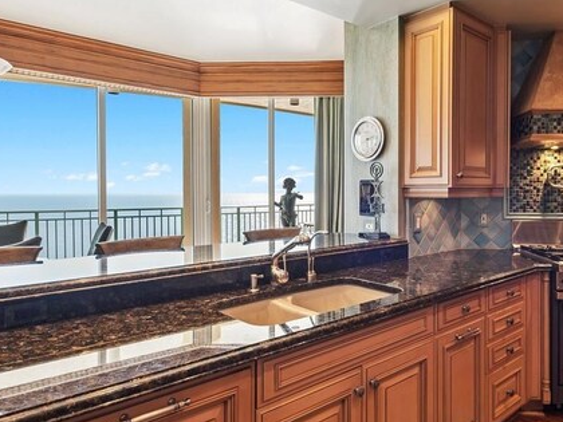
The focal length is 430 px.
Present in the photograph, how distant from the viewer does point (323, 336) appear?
55.8 inches

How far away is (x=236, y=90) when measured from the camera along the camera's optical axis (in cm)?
502

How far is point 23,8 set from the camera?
3676 millimetres

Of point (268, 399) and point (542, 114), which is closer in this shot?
point (268, 399)

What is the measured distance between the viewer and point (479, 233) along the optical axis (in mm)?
3123

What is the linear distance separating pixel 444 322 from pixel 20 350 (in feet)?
5.13

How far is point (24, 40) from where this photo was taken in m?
4.10

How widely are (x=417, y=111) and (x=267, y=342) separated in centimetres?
189

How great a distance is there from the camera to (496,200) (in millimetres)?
3077

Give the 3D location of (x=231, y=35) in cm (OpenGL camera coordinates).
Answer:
(-45, 164, -405)

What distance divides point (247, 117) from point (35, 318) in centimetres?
433

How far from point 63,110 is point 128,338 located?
5.35 m

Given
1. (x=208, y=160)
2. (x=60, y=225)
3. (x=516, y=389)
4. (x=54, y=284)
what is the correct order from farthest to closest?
(x=60, y=225), (x=208, y=160), (x=516, y=389), (x=54, y=284)

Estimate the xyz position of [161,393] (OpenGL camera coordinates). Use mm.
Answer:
(-289, -448, -1114)

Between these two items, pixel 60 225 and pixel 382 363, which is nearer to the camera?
pixel 382 363

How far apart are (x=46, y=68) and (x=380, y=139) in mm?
3279

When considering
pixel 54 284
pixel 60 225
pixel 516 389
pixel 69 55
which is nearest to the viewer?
pixel 54 284

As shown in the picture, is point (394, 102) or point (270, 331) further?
point (394, 102)

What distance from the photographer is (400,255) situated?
2.66 m

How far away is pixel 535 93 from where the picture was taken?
103 inches

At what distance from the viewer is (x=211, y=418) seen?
121cm

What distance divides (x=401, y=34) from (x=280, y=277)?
1749 mm

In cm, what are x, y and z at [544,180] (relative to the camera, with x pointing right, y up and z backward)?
(196, 23, -300)
